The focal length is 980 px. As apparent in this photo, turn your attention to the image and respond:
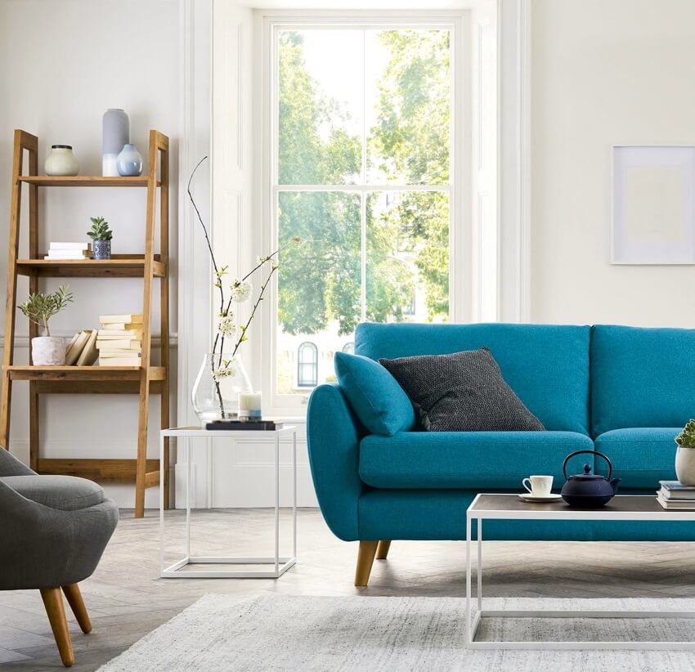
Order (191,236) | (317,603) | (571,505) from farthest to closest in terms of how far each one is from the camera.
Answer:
1. (191,236)
2. (317,603)
3. (571,505)

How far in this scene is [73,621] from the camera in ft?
9.23

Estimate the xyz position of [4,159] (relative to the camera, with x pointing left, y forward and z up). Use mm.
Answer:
(1931, 5492, 992)

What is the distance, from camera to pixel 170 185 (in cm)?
543

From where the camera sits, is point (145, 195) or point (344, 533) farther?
point (145, 195)

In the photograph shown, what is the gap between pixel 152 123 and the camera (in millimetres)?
5445

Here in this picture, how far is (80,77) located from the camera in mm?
5473

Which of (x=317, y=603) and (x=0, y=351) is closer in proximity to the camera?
(x=317, y=603)

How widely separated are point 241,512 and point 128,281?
4.70 ft

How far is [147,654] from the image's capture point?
2.39m

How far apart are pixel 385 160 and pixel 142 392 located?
1.99 metres

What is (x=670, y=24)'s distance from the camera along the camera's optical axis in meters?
5.29

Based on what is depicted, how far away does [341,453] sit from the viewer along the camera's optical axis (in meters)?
3.25

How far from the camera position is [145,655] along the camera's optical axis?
2.38 m

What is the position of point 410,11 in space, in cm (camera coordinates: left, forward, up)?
(-37, 570, 190)

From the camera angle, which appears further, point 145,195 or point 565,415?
point 145,195

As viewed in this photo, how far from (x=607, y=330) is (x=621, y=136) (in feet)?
5.63

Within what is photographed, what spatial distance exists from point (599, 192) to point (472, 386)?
2.18 meters

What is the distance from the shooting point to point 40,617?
9.44 feet

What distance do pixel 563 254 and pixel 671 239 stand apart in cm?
58

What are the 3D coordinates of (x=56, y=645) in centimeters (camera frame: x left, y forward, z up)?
(74, 248, -79)

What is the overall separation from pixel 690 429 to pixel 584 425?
1.32 metres

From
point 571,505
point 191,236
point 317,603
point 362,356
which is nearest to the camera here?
point 571,505
